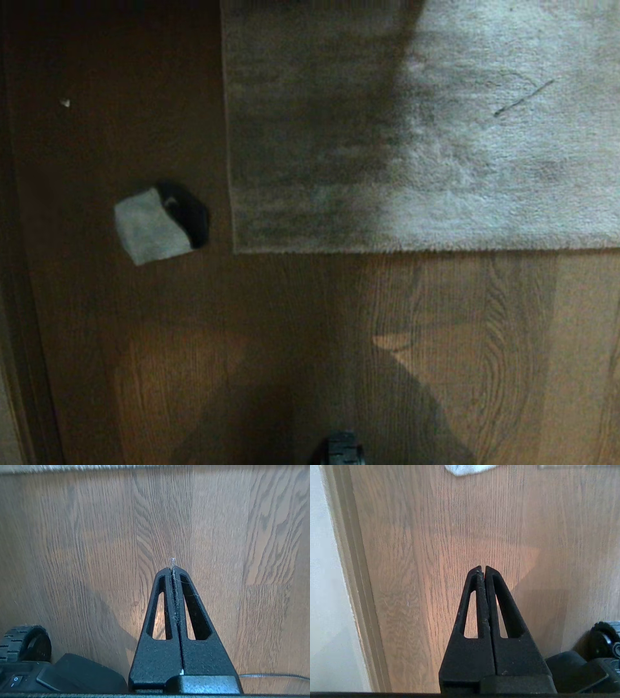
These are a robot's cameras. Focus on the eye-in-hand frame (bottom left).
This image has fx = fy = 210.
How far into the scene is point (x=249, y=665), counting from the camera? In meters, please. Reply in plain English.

In this image, the depth of point (x=249, y=665) is roughly 0.572 m.

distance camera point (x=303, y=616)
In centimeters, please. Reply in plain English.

Looking through the camera, point (x=303, y=616) is about 53.0 cm away.

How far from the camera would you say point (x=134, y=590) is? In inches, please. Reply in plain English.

From the viewpoint of this photo, point (x=134, y=590) is 20.3 in away.

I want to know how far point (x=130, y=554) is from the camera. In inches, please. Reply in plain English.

Point (x=130, y=554) is at a depth of 19.2 in.

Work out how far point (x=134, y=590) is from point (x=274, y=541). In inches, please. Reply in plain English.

Taking depth into account, point (x=134, y=590) and point (x=274, y=541) are 13.6 in apart.

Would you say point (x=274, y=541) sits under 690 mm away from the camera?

yes

